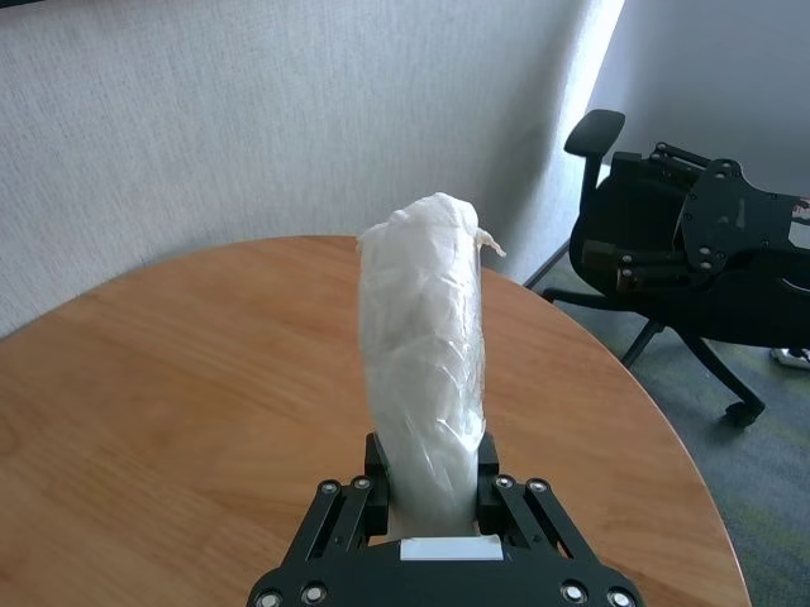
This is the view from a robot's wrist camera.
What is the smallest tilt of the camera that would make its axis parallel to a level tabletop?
44°
